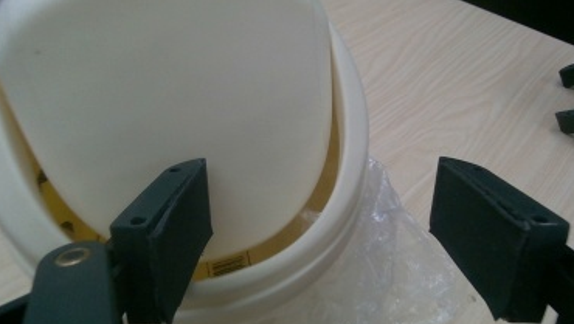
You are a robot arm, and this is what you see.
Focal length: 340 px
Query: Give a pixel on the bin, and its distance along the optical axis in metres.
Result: <162, 89>, 0.115 meters
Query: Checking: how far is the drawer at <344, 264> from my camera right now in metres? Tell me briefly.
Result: I can't see the drawer here.
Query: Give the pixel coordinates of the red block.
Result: I don't see a red block.
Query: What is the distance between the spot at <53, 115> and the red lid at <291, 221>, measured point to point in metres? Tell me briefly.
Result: I can't see the red lid here.
